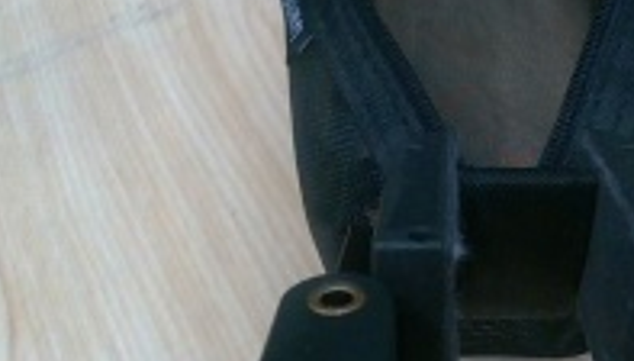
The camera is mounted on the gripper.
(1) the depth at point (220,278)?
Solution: 18.5 cm
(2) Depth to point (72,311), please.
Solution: 18.7 cm
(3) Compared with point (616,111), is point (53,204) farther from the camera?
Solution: Yep
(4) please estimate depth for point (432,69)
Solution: 21.0 cm
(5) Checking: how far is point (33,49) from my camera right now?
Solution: 25.1 cm
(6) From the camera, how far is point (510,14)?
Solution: 22.0 cm
